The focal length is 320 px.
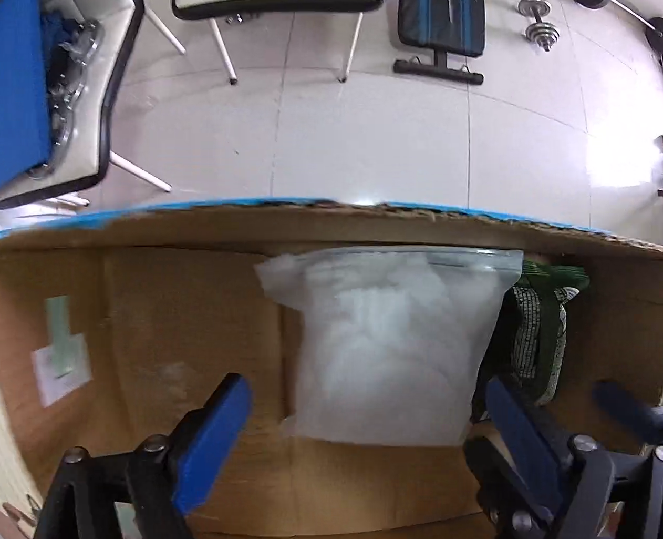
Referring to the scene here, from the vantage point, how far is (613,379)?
0.134 m

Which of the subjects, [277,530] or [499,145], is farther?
[499,145]

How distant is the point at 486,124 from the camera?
87.7 cm

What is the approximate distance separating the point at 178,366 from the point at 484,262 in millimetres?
180

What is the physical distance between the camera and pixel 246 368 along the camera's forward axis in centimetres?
17.9

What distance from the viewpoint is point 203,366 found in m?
0.177

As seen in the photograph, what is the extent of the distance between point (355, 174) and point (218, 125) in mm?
431

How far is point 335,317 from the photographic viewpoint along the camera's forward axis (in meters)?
0.130

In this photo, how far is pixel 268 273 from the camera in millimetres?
142

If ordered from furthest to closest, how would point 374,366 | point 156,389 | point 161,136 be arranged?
1. point 161,136
2. point 156,389
3. point 374,366

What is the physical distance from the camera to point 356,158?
0.868m

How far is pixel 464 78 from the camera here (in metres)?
0.831

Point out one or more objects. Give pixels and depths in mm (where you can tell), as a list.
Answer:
- pale paper label (62,364)
- glossy white tiled floor (365,137): 862 mm
- steel dumbbell (538,22)
- open brown cardboard box (165,348): 173 mm

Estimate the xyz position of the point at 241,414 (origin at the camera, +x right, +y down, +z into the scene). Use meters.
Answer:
(-0.035, 0.053, 0.108)

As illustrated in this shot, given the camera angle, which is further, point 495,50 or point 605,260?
point 495,50

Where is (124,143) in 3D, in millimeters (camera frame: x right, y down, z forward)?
(-666, -398, 810)

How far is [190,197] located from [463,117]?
2.805 ft

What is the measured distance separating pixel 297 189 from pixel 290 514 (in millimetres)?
790
